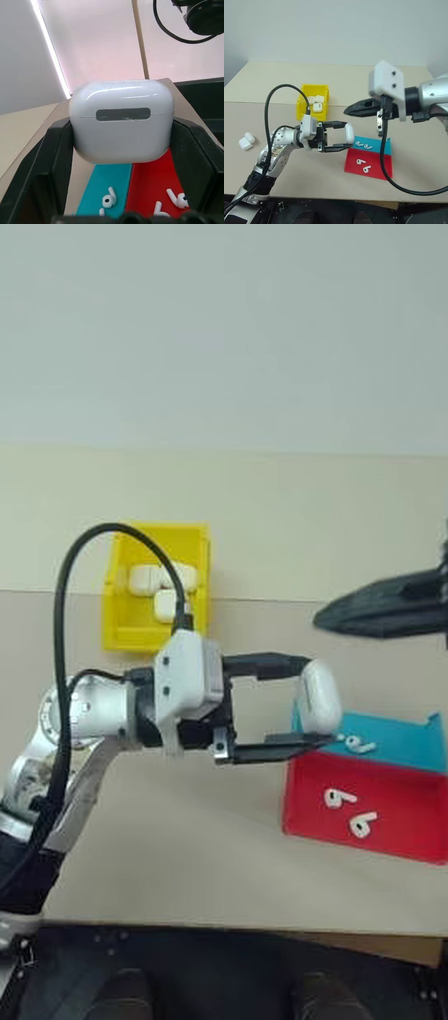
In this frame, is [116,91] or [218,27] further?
[218,27]

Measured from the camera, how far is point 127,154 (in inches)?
3.67

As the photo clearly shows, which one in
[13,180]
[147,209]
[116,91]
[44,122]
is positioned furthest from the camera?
[44,122]

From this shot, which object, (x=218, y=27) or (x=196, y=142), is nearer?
(x=196, y=142)

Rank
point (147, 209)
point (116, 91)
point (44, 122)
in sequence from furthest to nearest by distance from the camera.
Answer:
point (44, 122) > point (147, 209) > point (116, 91)

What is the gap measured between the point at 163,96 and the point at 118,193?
0.637 ft

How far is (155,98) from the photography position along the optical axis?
0.273ft

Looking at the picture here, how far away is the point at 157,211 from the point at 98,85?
6.86 inches

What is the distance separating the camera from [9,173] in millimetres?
344

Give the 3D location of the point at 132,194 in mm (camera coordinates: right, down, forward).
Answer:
(24, 98, 216)

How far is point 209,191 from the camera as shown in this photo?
0.210 ft

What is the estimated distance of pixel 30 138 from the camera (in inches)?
18.30

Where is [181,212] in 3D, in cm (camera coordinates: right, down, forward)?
(7.4, 10.8, 19.8)

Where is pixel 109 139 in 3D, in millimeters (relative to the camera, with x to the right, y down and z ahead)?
(-1, 14, 90)

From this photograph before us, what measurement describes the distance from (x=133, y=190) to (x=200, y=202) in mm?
166

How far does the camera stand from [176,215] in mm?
197

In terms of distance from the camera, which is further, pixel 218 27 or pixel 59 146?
pixel 218 27

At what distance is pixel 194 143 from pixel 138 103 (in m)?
0.028

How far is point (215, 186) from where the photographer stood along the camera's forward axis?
0.206 ft

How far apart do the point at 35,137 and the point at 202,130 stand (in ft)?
1.477

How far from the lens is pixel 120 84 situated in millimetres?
87

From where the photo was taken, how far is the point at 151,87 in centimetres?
8.5

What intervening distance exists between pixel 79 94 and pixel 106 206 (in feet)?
0.603
